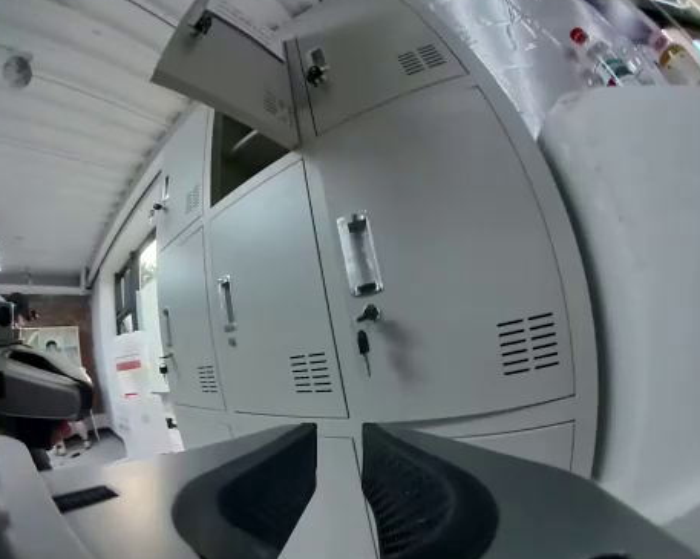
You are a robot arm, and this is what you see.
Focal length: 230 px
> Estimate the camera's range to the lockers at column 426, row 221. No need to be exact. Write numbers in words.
Twenty-seven centimetres
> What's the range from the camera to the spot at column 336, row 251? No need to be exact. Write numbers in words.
Thirty-three centimetres
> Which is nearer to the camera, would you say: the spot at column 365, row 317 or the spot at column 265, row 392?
The spot at column 365, row 317
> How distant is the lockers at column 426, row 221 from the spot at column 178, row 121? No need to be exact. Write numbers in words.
Two hundred twelve centimetres
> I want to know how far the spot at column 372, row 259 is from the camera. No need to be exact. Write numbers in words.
Twenty-nine centimetres
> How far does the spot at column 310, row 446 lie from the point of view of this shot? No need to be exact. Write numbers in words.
Eight centimetres
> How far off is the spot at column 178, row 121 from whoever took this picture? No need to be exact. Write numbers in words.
One hundred thirty-seven centimetres
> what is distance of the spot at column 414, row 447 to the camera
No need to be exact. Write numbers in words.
Seven centimetres
